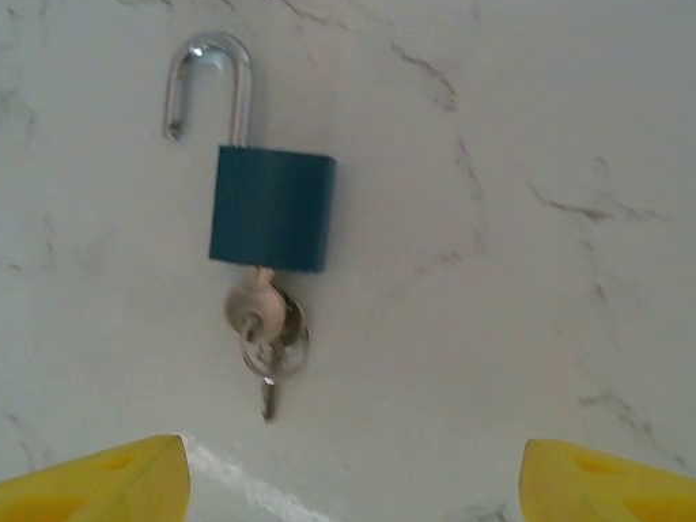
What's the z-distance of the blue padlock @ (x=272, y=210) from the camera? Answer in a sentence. Measured from the camera, the blue padlock @ (x=272, y=210) is 109 millimeters away.
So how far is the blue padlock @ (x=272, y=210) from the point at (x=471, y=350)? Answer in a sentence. distance from the blue padlock @ (x=272, y=210) to the point at (x=471, y=350) is roughly 51 millimeters
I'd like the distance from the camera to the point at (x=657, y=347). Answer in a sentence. Along the camera's viewing axis, the point at (x=657, y=347) is 109 millimeters out.
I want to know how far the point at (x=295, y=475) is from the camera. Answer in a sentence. From the lens, the point at (x=295, y=475) is about 123 millimeters away.
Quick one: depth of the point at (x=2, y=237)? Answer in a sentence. The distance from the camera to the point at (x=2, y=237) is 130 millimeters.
